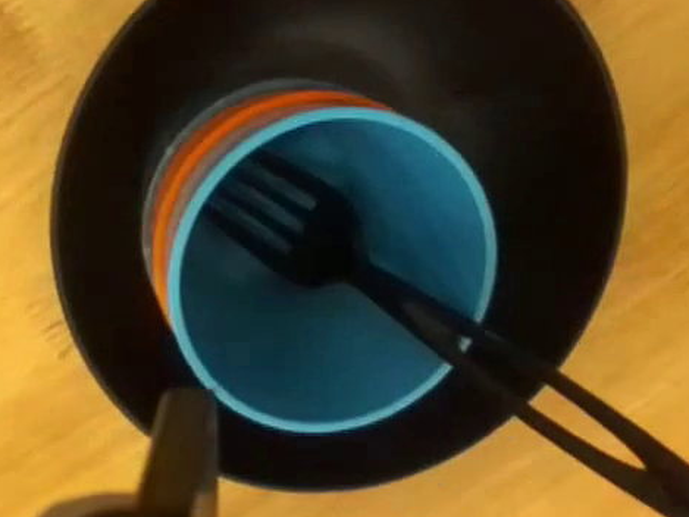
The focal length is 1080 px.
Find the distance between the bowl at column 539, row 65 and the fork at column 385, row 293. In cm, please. My estimate is 8.4 centimetres.
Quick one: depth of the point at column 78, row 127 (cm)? Roughly 27.9 centimetres from the viewpoint.
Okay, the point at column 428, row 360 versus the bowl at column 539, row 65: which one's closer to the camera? I'd say the point at column 428, row 360.
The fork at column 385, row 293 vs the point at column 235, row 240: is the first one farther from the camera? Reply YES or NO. NO
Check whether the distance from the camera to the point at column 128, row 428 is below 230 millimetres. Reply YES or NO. NO
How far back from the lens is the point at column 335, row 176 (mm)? 326 millimetres.
